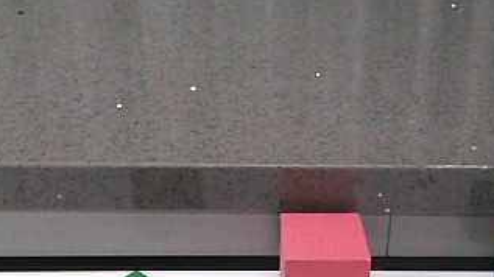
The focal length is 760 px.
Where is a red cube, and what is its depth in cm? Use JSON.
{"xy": [324, 245], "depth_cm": 52.9}
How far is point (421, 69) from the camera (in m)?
0.747
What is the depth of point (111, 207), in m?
0.585
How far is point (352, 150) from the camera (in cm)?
58.9
